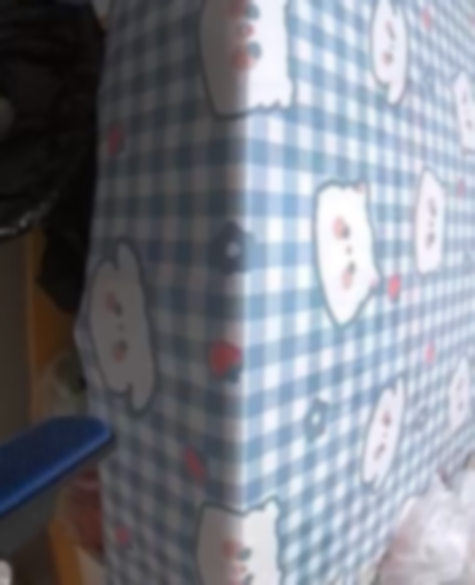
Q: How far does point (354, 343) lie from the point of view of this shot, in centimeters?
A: 38.1 cm.
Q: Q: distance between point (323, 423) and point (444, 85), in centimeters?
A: 37.3 cm.
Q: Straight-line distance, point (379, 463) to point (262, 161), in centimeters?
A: 29.5 cm.
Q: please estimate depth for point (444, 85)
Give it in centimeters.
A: 48.7 cm.
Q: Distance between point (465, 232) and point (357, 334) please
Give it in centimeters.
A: 25.6 cm.
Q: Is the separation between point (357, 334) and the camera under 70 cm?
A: Yes.
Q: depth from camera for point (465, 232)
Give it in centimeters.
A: 54.8 cm.
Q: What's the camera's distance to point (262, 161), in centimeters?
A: 28.8 cm.
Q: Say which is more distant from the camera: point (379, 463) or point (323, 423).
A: Point (379, 463).
